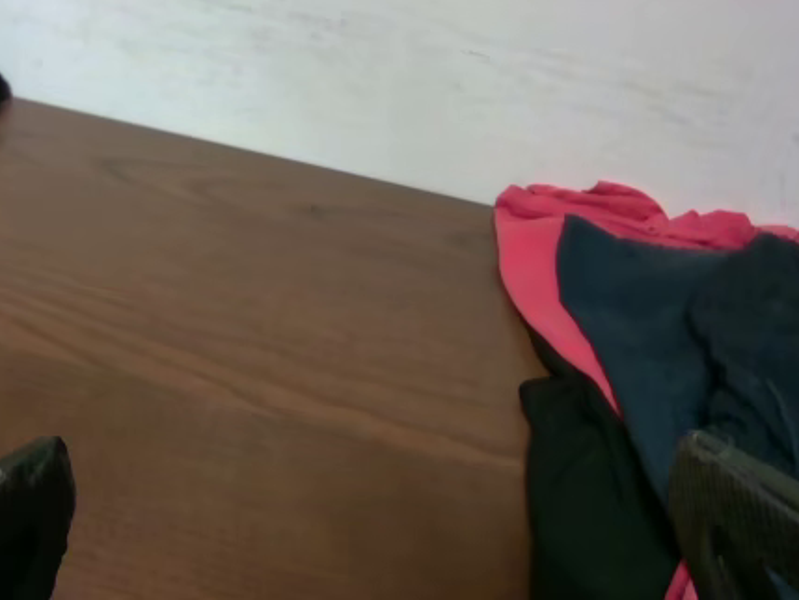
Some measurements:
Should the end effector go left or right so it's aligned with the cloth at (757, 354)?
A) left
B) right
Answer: B)
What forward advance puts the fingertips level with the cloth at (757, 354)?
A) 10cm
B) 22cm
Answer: B)
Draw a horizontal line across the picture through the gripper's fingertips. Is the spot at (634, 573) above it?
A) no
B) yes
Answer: A)
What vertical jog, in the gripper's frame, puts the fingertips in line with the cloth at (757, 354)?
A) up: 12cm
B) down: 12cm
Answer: B)
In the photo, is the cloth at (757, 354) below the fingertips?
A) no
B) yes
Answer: A)
